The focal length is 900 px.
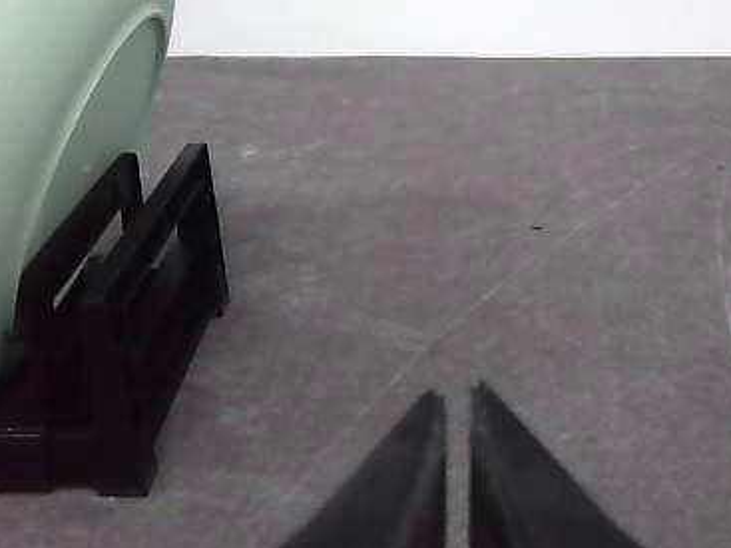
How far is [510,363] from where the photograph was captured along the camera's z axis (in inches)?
14.25

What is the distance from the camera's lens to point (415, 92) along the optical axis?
63.0cm

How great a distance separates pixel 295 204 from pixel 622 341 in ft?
0.65

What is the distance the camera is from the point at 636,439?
1.054 feet

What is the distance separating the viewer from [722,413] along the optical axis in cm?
33.0

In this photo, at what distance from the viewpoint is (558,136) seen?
0.56 meters

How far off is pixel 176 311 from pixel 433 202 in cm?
17.7

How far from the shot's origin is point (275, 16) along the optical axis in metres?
0.70

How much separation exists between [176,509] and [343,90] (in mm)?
391

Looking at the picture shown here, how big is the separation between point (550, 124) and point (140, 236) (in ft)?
1.11

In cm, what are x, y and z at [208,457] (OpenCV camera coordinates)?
(-5.4, 6.3, 32.7)

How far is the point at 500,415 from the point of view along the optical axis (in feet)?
0.39

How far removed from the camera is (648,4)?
0.67 m

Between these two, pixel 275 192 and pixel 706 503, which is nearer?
pixel 706 503

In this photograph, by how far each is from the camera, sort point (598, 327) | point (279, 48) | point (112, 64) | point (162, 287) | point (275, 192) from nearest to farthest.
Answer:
point (112, 64) → point (162, 287) → point (598, 327) → point (275, 192) → point (279, 48)

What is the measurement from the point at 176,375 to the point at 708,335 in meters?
0.22

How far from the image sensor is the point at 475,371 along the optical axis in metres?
0.36

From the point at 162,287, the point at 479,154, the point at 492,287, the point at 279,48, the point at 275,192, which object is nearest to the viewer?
the point at 162,287

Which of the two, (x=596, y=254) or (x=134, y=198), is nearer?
(x=134, y=198)

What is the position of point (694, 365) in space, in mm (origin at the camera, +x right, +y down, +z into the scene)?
(131, 37, 354)

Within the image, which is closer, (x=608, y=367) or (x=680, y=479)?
(x=680, y=479)

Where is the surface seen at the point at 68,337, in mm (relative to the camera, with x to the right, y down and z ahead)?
(-97, 20, 313)

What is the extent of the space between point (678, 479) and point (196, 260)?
8.01 inches
